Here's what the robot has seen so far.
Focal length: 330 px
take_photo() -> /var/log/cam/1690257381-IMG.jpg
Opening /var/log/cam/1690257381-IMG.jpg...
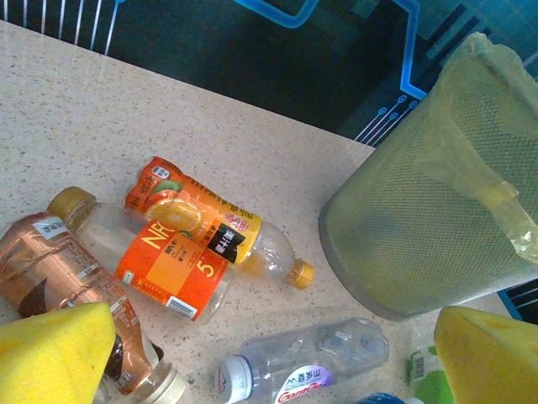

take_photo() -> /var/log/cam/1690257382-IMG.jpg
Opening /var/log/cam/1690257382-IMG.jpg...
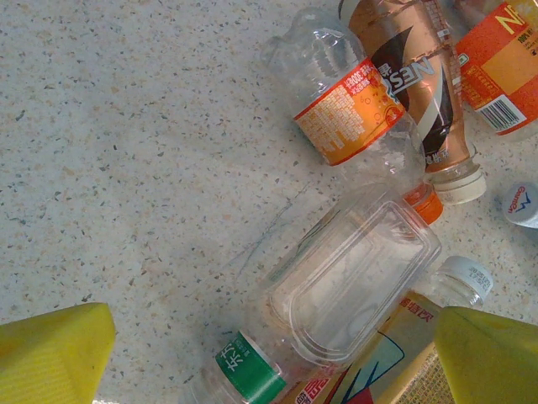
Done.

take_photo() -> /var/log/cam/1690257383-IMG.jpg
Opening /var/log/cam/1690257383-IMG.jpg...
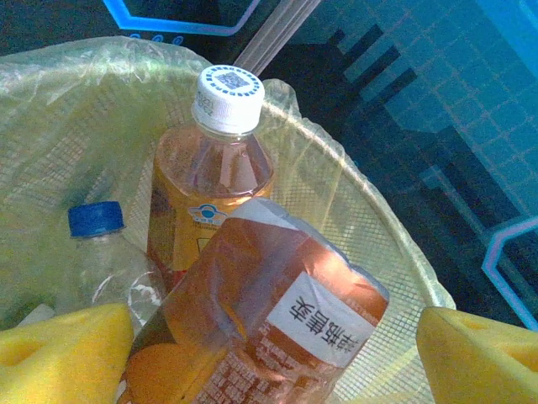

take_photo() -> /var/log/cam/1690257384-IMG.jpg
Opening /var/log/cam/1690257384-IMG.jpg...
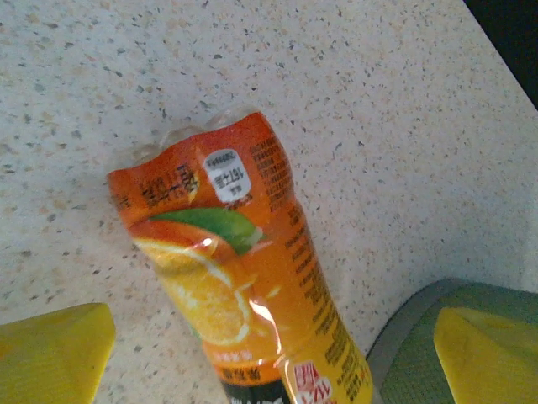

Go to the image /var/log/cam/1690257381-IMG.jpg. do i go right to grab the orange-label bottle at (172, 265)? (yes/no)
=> No
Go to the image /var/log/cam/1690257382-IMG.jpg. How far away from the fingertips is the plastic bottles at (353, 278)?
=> About 9.0 cm
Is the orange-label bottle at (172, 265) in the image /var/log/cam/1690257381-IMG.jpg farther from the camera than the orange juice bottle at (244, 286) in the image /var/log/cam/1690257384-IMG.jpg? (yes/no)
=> Yes
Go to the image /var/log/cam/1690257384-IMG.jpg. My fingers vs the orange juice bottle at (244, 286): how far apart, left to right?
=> 0.9 cm to the left
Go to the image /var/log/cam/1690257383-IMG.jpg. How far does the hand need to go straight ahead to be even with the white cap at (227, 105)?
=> About 7.1 cm
